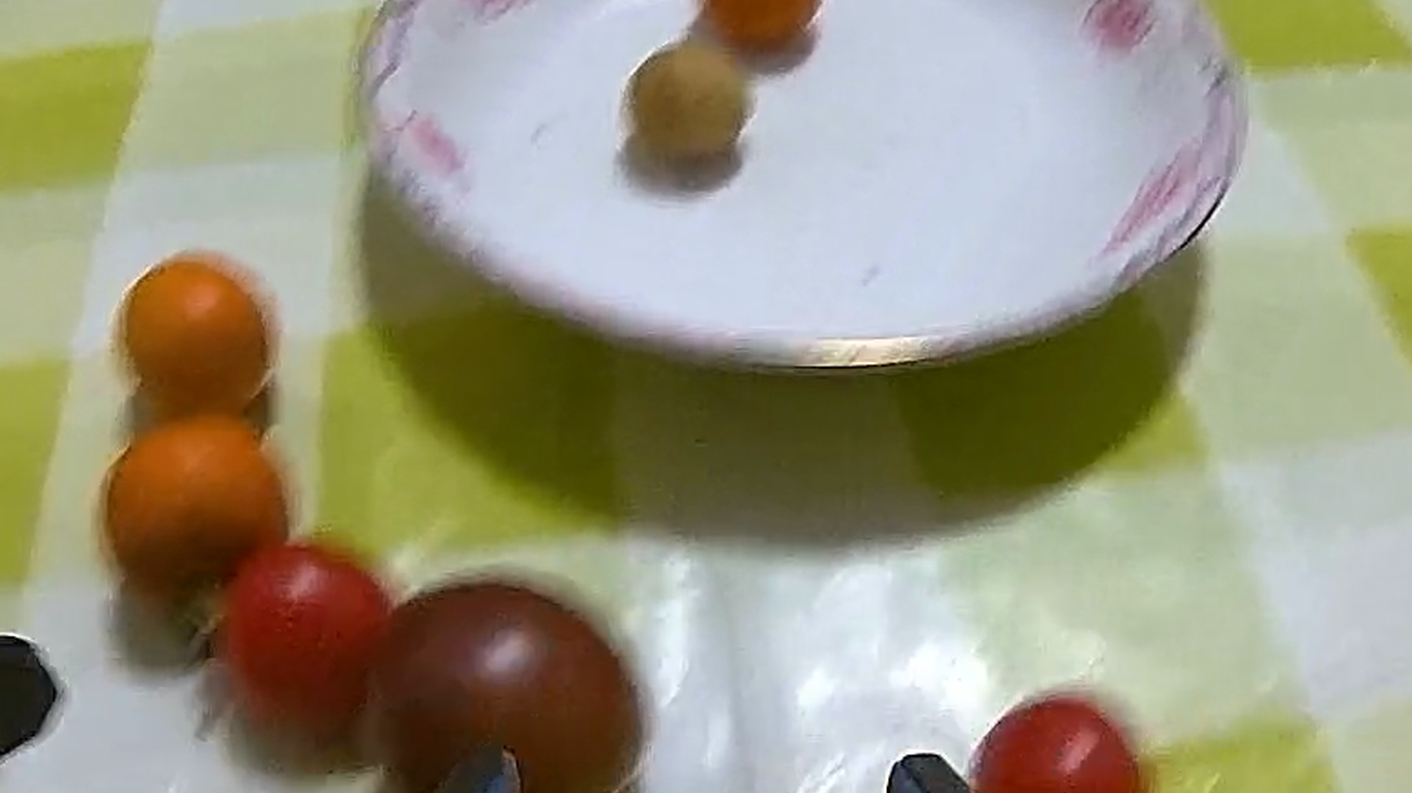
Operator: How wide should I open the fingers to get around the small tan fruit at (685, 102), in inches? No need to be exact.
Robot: That'd be about 1 inch.
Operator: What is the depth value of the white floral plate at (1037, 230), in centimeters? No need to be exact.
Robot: Its depth is about 27 centimeters.
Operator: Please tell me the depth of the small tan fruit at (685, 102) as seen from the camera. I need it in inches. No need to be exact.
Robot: Its depth is about 11 inches.
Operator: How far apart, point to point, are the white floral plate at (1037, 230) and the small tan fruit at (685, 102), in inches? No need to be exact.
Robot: I get 3 inches.
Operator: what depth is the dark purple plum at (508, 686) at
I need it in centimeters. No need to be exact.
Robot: It's roughly 18 centimeters from the lens.
